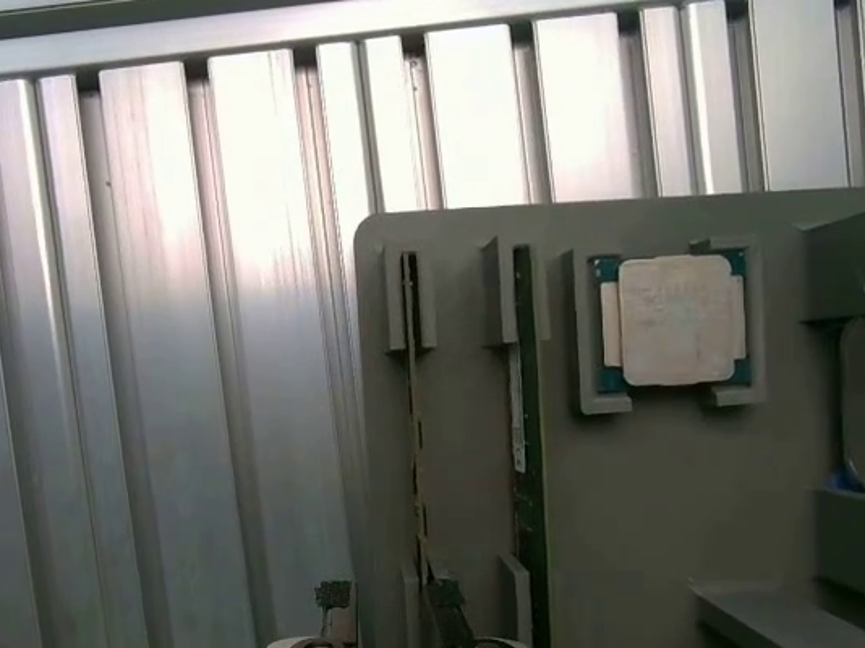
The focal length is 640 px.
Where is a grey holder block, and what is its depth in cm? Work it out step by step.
Position in the image: (846, 517)
Endpoints: (845, 491), (845, 585)
Size in pixels = 585 - 491 = 94 px
Physical size ≈ 3.3 cm
Distance = focal length · physical size / size in pixels = 640 · 3.3 / 94 = 22.5 cm
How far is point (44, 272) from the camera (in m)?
0.234
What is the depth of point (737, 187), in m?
0.233
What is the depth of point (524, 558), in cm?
22.0
